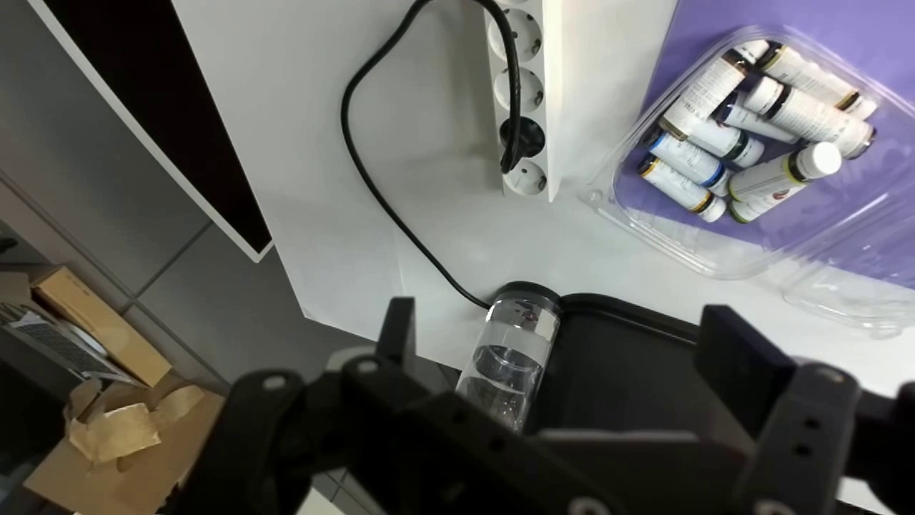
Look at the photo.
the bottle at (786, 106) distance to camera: 342 mm
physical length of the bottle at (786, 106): 79 mm
